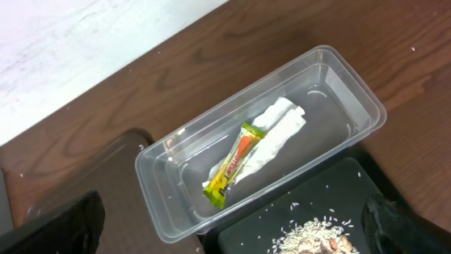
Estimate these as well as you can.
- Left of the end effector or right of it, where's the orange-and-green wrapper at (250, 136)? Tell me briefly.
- Right, judging by the image.
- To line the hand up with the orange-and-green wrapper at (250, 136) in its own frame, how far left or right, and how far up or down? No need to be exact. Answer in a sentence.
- It's 32 mm right and 131 mm down in the gripper's frame.
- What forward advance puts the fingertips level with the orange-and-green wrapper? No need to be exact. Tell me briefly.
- 301 mm.
